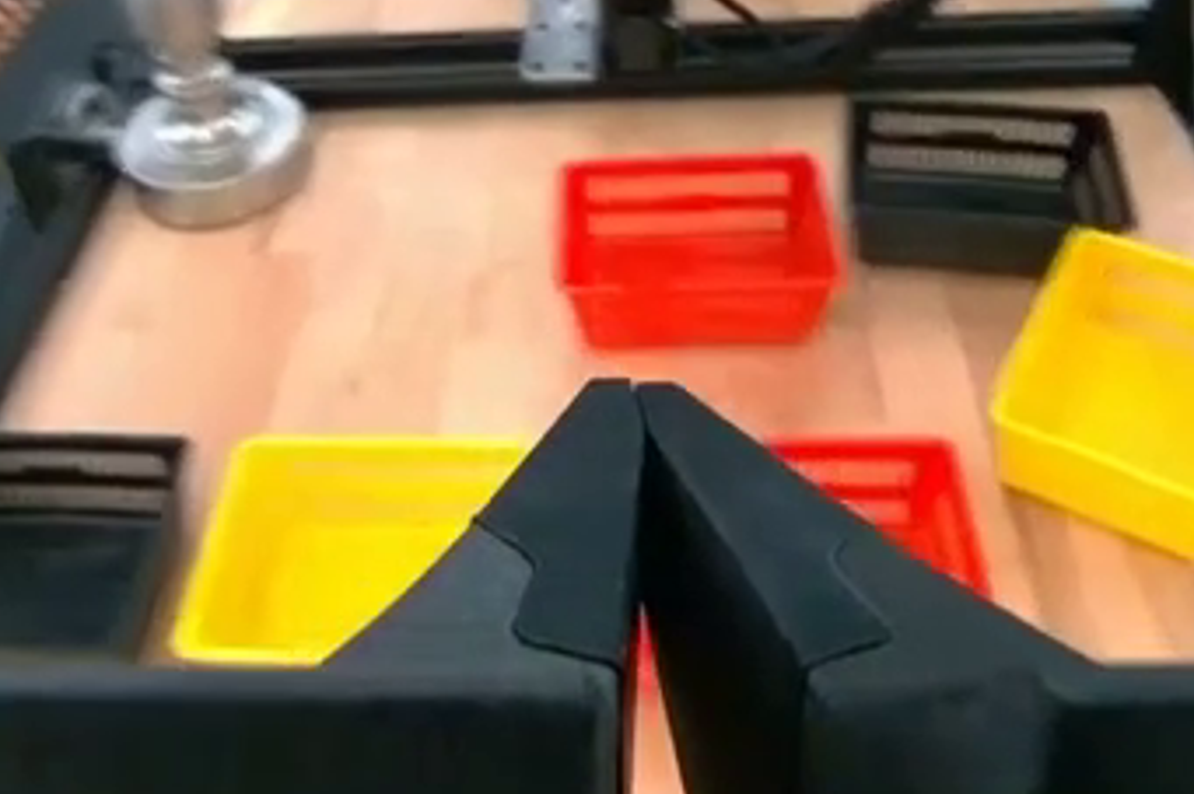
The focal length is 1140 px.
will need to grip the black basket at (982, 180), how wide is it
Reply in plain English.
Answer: Maybe 15.8 cm.
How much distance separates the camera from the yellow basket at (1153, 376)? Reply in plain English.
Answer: Looks like 59.0 cm.
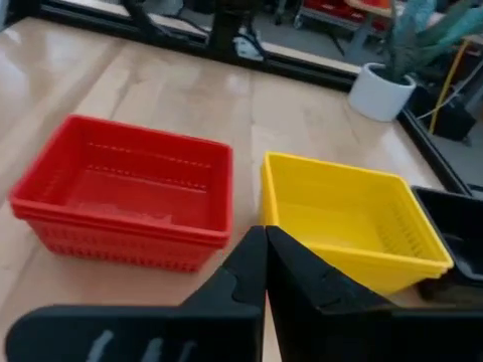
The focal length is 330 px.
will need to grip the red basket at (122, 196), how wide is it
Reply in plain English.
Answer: Maybe 14.9 cm.
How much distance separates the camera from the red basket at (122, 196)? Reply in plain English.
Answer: Looks like 31.3 cm.
